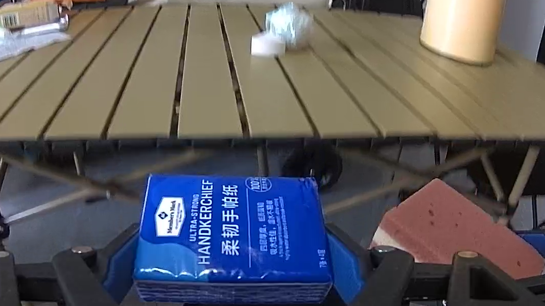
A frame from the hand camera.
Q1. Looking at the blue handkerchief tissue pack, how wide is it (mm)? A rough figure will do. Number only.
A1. 64

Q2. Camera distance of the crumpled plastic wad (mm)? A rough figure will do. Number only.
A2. 478

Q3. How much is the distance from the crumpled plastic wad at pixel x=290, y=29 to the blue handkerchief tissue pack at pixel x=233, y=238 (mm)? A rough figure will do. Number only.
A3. 402

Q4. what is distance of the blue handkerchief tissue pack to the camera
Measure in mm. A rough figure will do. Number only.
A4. 123

